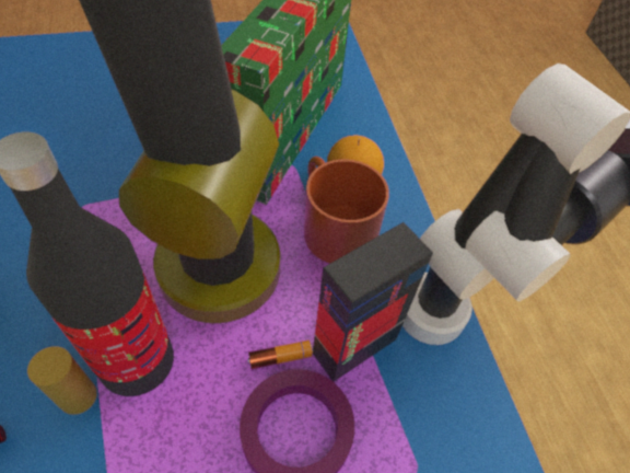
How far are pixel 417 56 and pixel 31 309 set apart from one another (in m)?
2.011

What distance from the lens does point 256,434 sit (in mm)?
488

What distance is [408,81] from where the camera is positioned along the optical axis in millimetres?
2148

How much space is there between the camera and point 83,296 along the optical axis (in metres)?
0.374

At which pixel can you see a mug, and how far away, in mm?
[345, 200], 671 mm

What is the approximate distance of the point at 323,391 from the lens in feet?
1.690

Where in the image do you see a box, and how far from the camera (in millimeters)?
[368, 299], 425 millimeters

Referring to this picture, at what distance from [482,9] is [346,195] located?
2.221 metres

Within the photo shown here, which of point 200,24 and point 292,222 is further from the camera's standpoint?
point 292,222

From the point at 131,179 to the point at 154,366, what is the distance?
18.7 cm

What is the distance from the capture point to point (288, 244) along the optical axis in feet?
2.114

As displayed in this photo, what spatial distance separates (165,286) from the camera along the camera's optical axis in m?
0.562

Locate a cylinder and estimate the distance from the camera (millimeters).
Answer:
(62,380), 457 millimeters

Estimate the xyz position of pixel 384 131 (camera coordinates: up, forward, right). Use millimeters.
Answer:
(151, 771, 101)

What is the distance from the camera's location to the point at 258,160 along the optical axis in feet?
1.538

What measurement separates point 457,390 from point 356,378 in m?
0.107

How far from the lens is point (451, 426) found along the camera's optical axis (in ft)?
1.727

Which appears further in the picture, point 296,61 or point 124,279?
point 296,61

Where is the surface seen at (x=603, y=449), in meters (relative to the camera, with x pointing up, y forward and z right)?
(-0.542, 1.329, 0.735)

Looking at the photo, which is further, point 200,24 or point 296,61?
point 296,61
